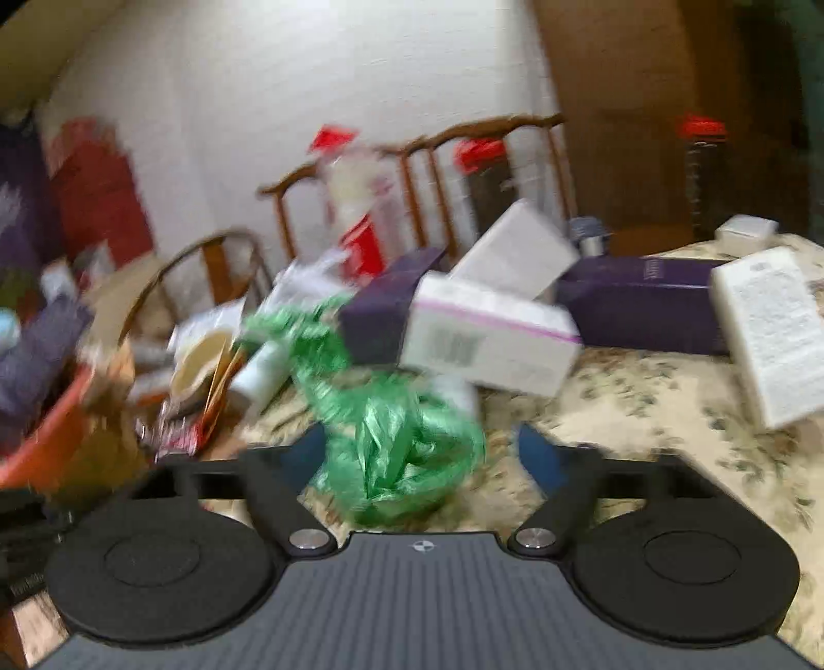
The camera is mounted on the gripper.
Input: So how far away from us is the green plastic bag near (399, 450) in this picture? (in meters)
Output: about 0.160 meters
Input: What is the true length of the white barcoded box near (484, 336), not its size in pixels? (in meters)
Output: about 0.112 meters
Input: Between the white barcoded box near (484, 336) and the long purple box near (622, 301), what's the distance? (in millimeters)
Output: about 115 millimeters
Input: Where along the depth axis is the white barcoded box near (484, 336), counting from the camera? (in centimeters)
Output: about 24.0 centimeters
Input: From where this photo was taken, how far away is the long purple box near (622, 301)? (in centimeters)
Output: about 26.1 centimeters
